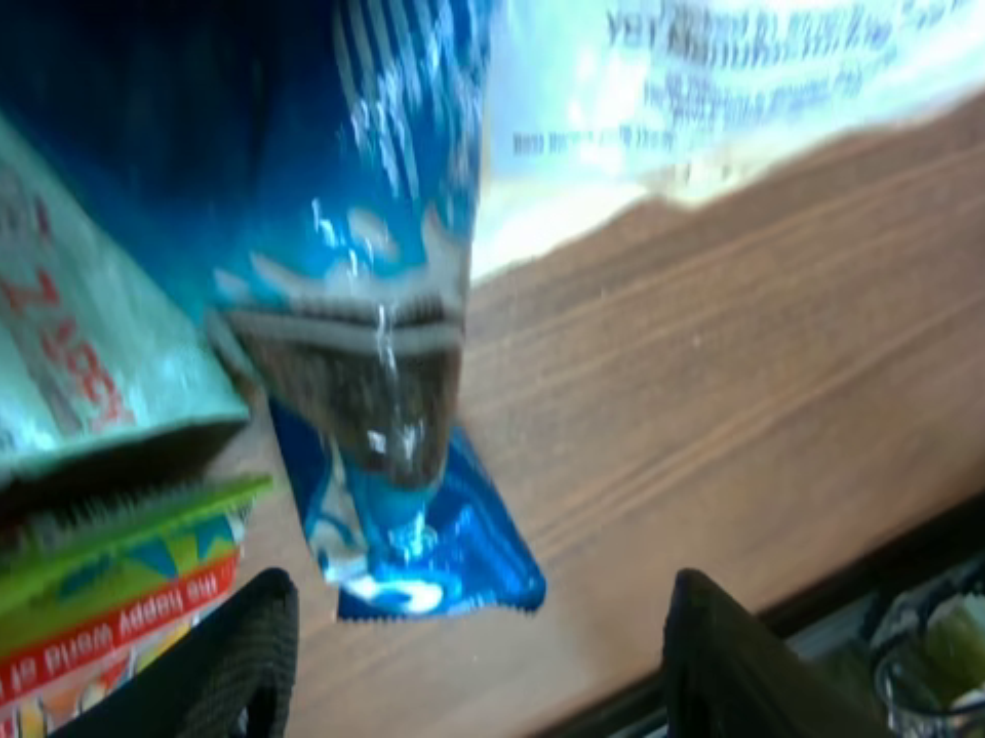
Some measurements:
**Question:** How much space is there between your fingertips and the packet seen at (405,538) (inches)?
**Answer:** The Euclidean distance from the gripper fingertips to the packet seen at (405,538) is 1.8 in.

